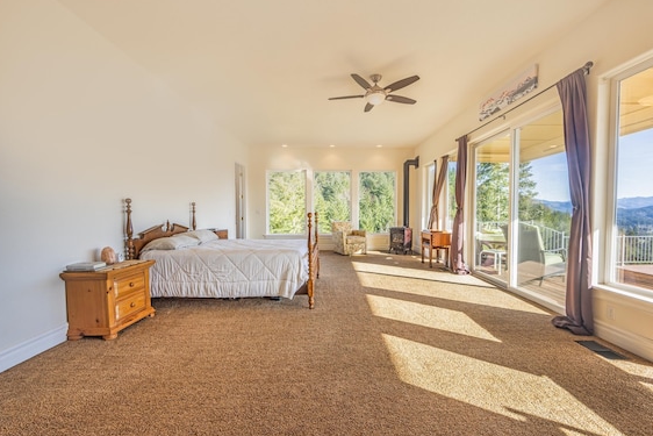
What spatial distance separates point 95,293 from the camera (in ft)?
8.56

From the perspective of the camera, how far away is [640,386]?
5.82 ft

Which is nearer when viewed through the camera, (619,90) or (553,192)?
(619,90)

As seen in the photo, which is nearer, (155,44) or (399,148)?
(155,44)

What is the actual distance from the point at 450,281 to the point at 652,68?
10.7ft

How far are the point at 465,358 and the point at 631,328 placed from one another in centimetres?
141

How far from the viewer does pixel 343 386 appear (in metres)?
1.85

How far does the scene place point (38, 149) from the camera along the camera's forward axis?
97.8 inches

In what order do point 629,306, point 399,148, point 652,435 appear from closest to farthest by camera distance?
point 652,435
point 629,306
point 399,148

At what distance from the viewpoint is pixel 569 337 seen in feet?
8.19

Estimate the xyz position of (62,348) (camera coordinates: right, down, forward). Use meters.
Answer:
(-2.19, 1.09, 2.48)

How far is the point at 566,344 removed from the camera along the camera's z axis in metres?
2.37

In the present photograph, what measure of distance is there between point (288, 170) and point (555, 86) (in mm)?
6165

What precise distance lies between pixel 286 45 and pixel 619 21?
9.84 ft

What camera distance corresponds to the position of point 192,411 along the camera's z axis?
5.41ft

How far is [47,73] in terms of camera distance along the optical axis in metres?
2.56

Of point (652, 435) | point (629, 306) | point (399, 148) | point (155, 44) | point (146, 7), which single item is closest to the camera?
point (652, 435)

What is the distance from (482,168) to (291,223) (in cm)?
503

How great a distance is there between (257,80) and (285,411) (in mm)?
3908

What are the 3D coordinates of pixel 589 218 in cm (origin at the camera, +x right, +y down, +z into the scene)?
(244, 0, 259)

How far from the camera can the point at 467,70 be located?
371cm

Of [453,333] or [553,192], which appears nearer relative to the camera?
[453,333]

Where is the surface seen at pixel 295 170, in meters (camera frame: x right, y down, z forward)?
(-0.82, -1.31, 8.12)
